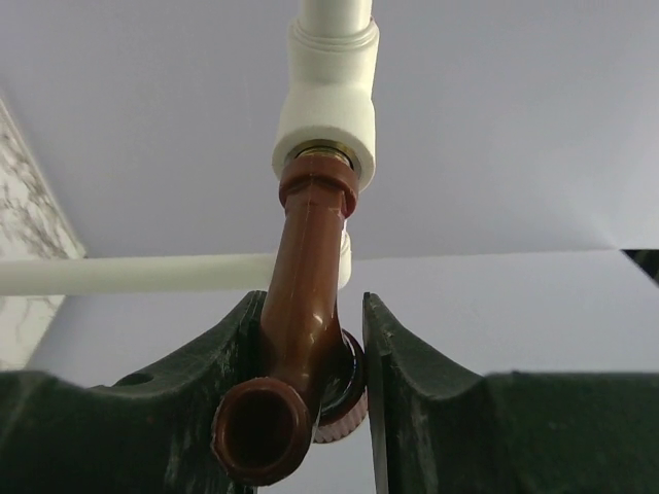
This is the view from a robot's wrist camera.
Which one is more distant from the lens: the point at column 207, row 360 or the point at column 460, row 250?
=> The point at column 460, row 250, by depth.
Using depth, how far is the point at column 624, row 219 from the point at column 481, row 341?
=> Best guess: 352 millimeters.
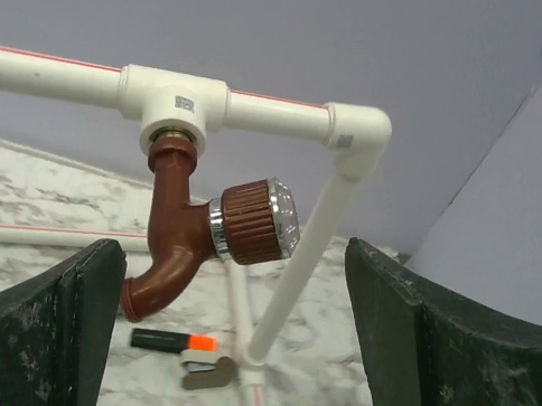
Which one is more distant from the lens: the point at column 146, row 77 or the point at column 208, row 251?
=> The point at column 146, row 77, by depth.
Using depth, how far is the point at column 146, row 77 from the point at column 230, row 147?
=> Best guess: 452 millimeters.
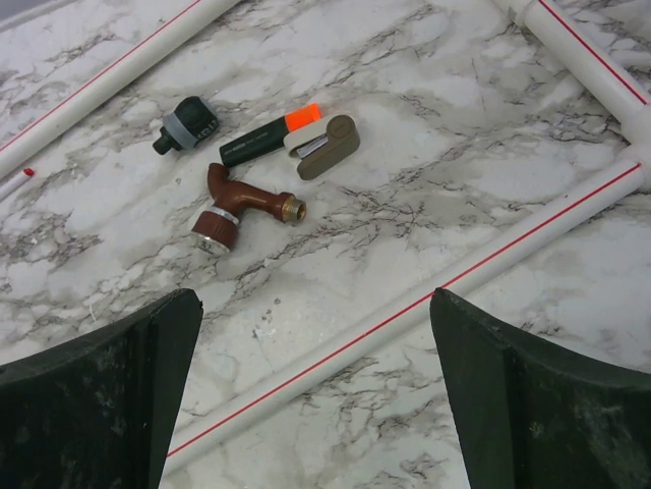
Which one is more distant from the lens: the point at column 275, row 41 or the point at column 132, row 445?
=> The point at column 275, row 41, by depth.
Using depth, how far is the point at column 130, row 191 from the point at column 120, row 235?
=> Best guess: 49 millimeters.
